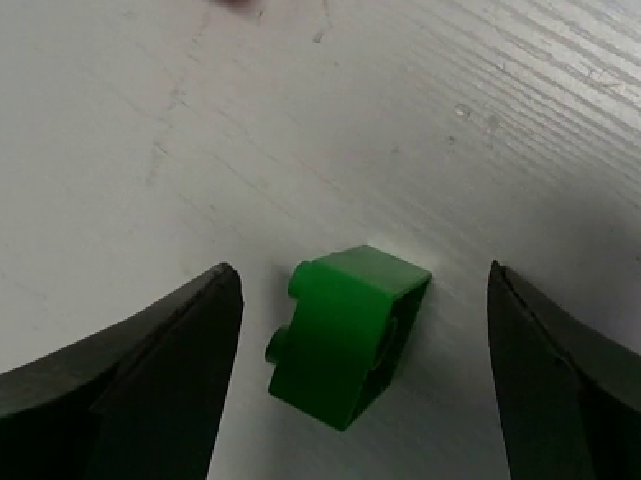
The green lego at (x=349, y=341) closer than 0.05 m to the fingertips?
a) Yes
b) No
a)
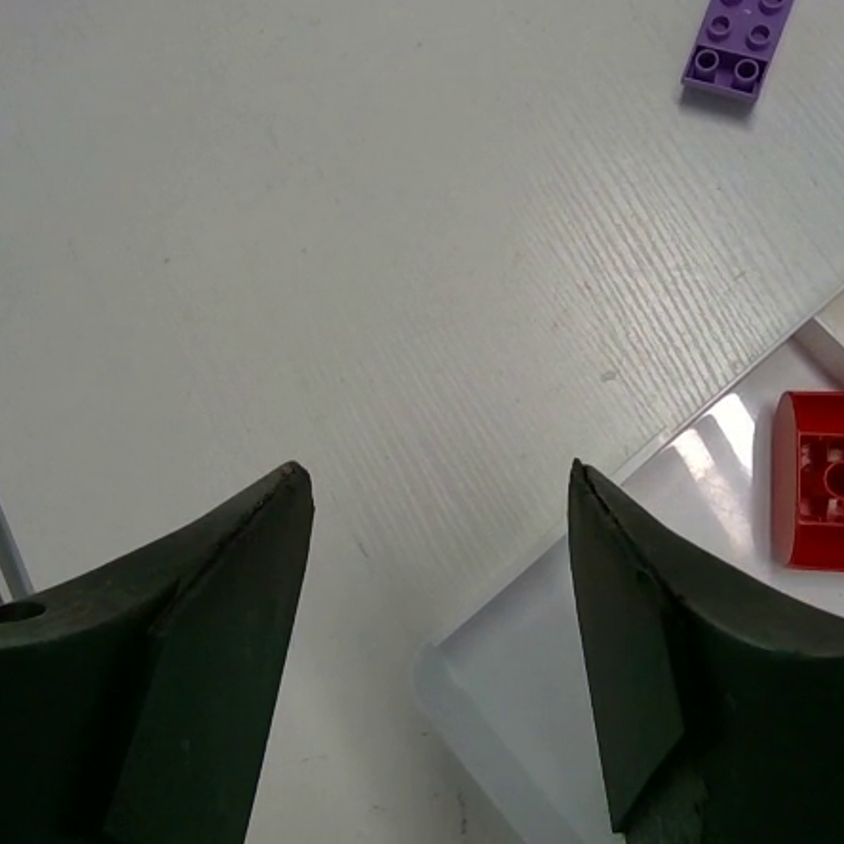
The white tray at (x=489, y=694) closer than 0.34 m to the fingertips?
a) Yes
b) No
a)
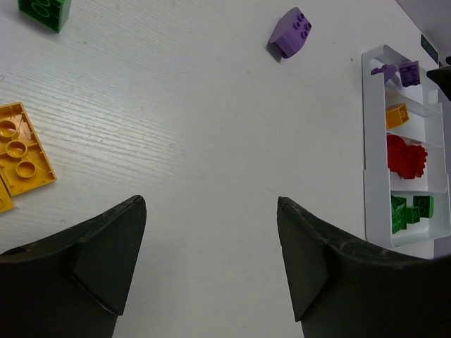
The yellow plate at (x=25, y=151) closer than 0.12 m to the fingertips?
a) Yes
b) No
b)
